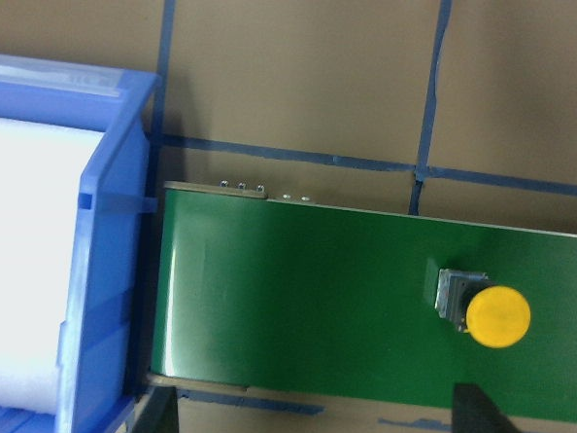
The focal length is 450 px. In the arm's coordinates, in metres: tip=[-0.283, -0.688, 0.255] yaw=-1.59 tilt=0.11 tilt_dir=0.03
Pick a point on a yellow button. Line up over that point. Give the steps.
Yellow button: pixel (499, 311)
Going straight down, the gripper lands at: (296, 310)
Error right in the picture: about 0.130 m
Error up in the picture: about 0.005 m
Picture right, in the arm's axes = (cos(yaw), sin(yaw)) = (cos(-1.59), sin(-1.59)) = (-0.019, -1.000)
Picture up, in the arm's axes = (-sin(yaw), cos(yaw)) = (1.000, -0.019)
Move = error right * picture right + error up * picture up = 0.130 * (-0.019, -1.000) + 0.005 * (1.000, -0.019) = (0.003, -0.130) m
Target = tip + move = (-0.283, -0.688) + (0.003, -0.130) = (-0.280, -0.818) m
Length of the move = sqrt(0.003^2 + (-0.130)^2) = 0.130 m
Lined up to begin with (within 0.02 m)? 0.130 >= 0.02, so no
